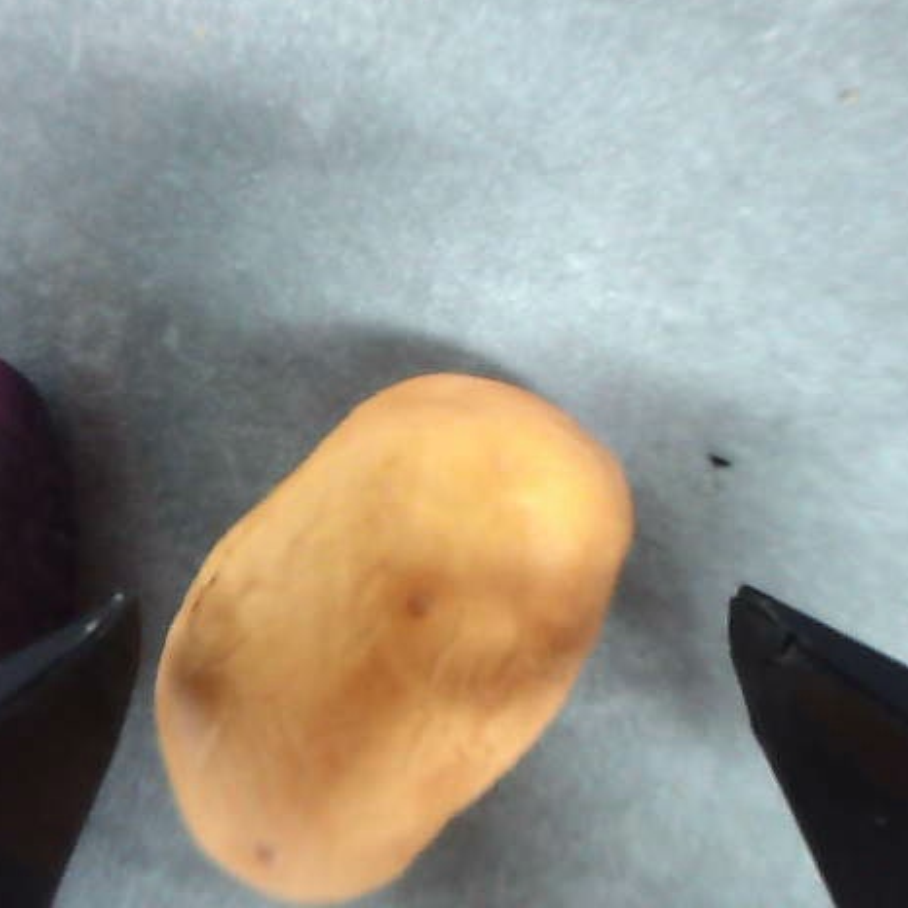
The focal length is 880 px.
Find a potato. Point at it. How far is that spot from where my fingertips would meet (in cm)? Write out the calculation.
Where the fingertips would meet: pixel (437, 620), depth ≈ 13.3 cm
Potato: pixel (394, 626), depth ≈ 12.4 cm
Ahead = object depth - fingertip depth = 12.4 - 13.3 = -0.9 cm
Right of the fingertips ≈ -0.6 cm
Down from the fingertips ≈ -0.1 cm
Straight-line distance = sqrt(ahead^2 + right^2 + down^2) = sqrt((-0.9)^2 + (-0.6)^2 + (-0.1)^2) = 1.1 cm
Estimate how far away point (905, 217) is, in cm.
15.9
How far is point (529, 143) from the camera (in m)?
0.175
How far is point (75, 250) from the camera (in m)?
0.199
